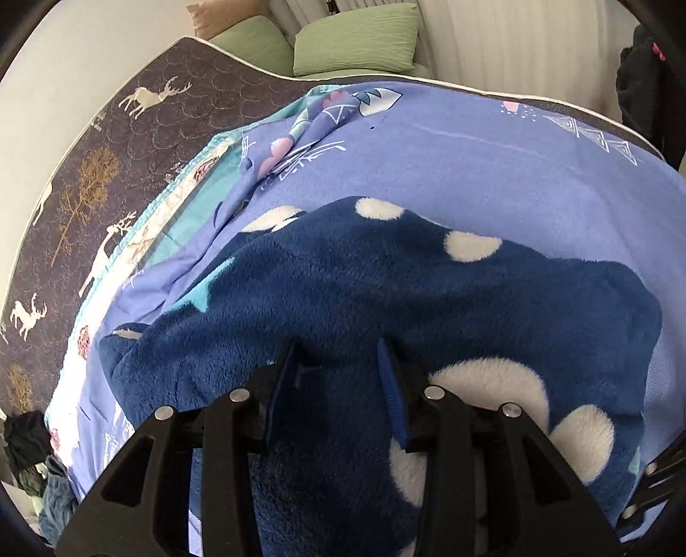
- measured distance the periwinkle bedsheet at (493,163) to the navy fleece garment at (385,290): 20.5 cm
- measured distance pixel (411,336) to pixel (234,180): 53.4 cm
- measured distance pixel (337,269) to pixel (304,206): 15.1 cm
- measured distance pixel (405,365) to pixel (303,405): 4.1 cm
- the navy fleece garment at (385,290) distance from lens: 11.1 cm
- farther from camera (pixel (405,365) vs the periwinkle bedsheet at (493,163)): the periwinkle bedsheet at (493,163)
